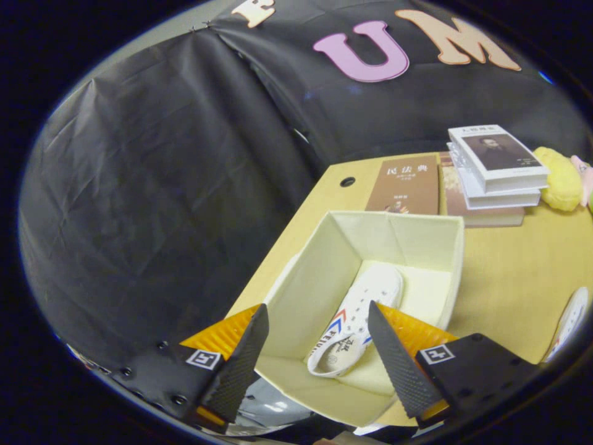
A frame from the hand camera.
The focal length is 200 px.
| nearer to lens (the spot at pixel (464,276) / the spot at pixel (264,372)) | The spot at pixel (264,372). |
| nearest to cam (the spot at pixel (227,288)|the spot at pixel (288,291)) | The spot at pixel (288,291). |
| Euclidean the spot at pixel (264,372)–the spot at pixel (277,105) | 1043 mm. |
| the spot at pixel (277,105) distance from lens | 804 mm. |
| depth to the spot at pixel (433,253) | 238 mm. |
